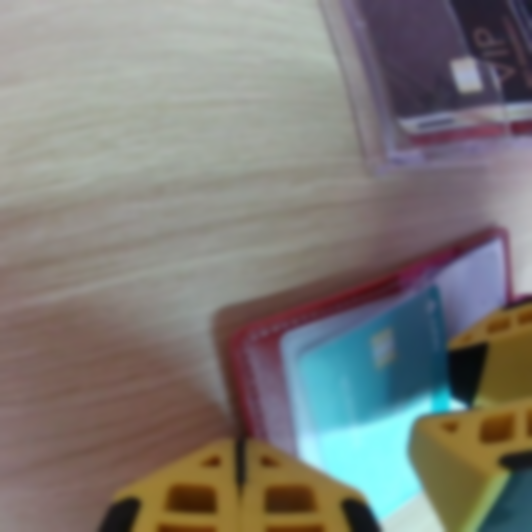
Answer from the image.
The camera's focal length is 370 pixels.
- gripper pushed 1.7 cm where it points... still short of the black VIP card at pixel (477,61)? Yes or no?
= yes
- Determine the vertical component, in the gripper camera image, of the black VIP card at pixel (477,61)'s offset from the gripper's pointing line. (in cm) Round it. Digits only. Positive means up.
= 11
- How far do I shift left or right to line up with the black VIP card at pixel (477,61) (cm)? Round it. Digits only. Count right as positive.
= 7
